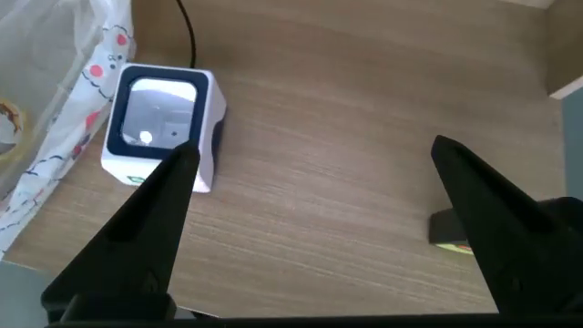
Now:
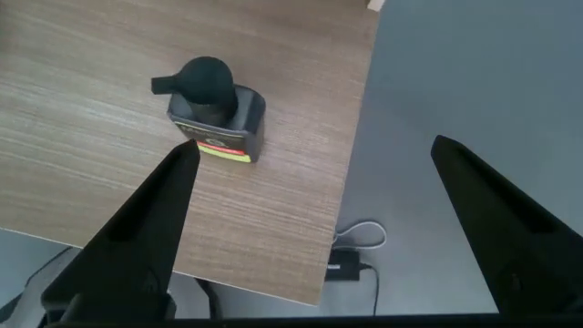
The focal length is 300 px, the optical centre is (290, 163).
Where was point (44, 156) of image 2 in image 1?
[281, 260]
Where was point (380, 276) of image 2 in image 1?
out of view
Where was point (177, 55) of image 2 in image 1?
[381, 154]
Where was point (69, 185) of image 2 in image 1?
[310, 290]
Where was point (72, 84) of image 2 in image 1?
[293, 187]
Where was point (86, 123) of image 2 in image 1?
[313, 226]
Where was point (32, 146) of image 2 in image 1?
[269, 250]
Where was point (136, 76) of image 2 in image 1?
[349, 176]
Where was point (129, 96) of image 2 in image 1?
[347, 197]
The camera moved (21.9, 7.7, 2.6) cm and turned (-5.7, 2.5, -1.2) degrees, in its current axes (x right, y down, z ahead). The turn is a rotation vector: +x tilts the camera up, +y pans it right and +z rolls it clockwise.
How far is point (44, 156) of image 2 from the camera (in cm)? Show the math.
In image 1: (281, 260)
Lens distortion: small
With the camera's turn undone = (281, 260) rotated by (5.7, -2.5, 1.2) degrees = (267, 228)
Disparity in x = 267 - 44 = 223 px
Pixels from centre = 267 - 290 = -23 px
Depth = (focal length * move right - pixels from centre * move ahead) / disparity = (300 * 21.9 - (-23) * 2.6) / 223 = (6570 - (-59.8)) / 223 = 6629.8 / 223 = 29.7 cm
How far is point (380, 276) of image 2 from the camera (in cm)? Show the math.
In image 1: out of view, so can't triangulate
Depth ~ 98.7 cm
